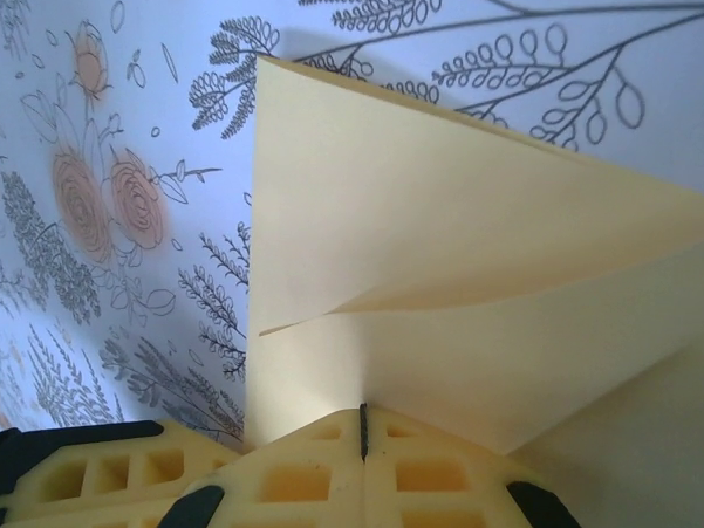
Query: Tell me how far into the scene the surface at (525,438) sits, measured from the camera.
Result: Roughly 7.3 centimeters from the viewpoint.
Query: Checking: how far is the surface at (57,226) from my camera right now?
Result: Around 17.9 centimeters.
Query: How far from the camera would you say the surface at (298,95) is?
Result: That's 7.9 centimeters.
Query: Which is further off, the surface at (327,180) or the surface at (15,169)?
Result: The surface at (15,169) is more distant.
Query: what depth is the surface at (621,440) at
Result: I'd say 6.5 centimeters.
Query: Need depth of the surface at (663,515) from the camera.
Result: 6.4 centimeters from the camera.
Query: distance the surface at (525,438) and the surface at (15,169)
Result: It's about 21.2 centimeters.
